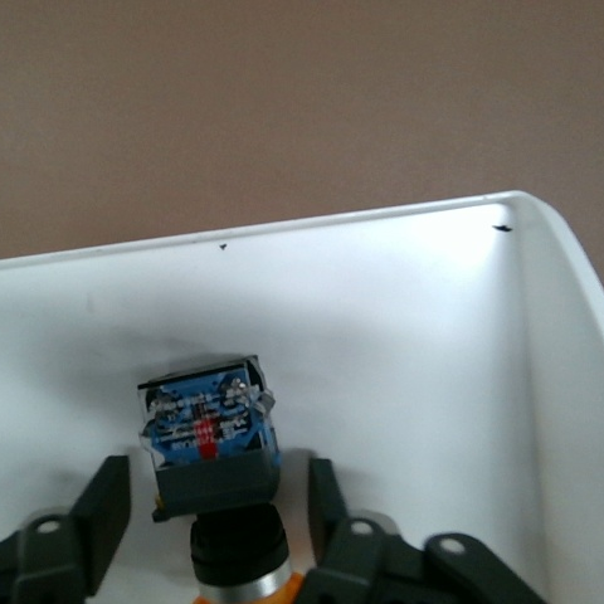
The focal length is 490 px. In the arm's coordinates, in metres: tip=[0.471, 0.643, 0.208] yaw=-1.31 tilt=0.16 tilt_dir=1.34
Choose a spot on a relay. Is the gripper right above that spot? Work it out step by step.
Relay: at (206, 432)
Spot straight below the gripper: (221, 481)
Error right in the image ≈ -0.002 m
Error up in the image ≈ 0.021 m
Image right, in the arm's axes = (cos(yaw), sin(yaw)) = (cos(-1.31), sin(-1.31)) = (0.258, -0.966)
Image up, in the arm's axes = (-sin(yaw), cos(yaw)) = (0.966, 0.258)
Move = error right × image right + error up × image up = -0.002 × (0.258, -0.966) + 0.021 × (0.966, 0.258) = (0.020, 0.007) m
Goal = tip + move = (0.471, 0.643) + (0.020, 0.007) = (0.491, 0.650) m
Length of the move = √(0.020² + 0.007²) = 0.021 m
Lined up (within 0.02 m)? 0.021 ≥ 0.02, so no
